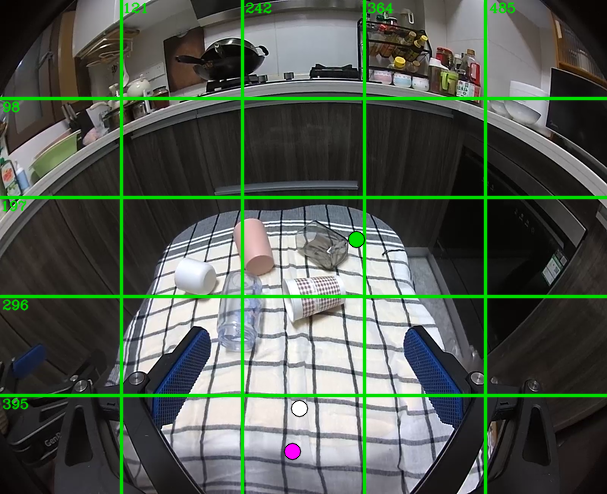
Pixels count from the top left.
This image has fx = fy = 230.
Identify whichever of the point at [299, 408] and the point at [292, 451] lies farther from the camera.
the point at [299, 408]

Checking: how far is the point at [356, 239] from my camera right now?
52.4 cm

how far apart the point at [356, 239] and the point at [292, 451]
43.8 cm

